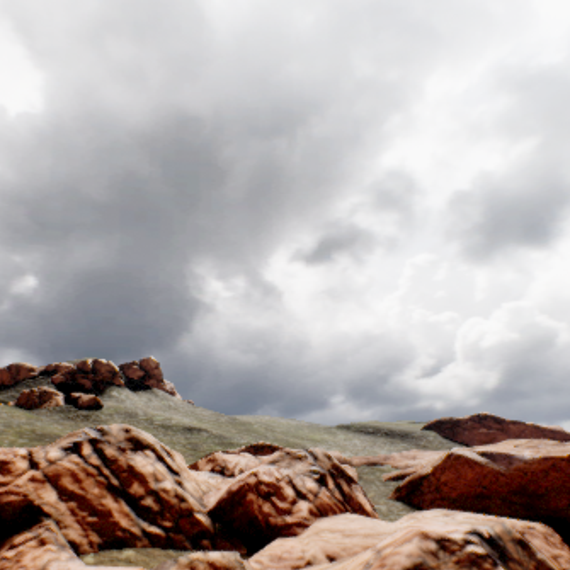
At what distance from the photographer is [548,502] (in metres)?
47.8

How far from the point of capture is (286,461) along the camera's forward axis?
42.4 m

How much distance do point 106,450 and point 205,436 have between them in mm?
38159

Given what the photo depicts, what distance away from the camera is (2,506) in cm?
2967

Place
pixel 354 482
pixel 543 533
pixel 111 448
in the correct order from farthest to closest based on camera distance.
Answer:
pixel 354 482 → pixel 543 533 → pixel 111 448

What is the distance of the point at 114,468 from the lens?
34832 mm

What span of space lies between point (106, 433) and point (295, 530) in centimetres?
1578

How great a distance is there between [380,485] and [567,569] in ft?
74.4

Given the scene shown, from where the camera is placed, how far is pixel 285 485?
38348mm

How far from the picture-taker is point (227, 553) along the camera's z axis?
26613 millimetres

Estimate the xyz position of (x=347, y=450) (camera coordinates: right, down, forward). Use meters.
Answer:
(8.74, 24.12, 76.43)

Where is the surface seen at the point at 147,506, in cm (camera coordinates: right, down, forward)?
(-889, 1439, 3335)

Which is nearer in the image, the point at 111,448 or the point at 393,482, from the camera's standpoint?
the point at 111,448

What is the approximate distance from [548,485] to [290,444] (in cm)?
3544

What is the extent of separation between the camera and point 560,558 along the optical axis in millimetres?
37410

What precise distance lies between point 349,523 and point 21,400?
6046cm

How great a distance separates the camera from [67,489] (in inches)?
1265

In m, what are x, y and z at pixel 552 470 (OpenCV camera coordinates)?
(22.99, 16.49, 47.36)

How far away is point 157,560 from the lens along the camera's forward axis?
2935cm

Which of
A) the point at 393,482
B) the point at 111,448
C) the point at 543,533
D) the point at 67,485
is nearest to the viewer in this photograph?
the point at 67,485

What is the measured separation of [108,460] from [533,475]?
118 ft

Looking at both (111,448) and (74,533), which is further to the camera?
(111,448)

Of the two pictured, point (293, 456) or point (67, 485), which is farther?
point (293, 456)
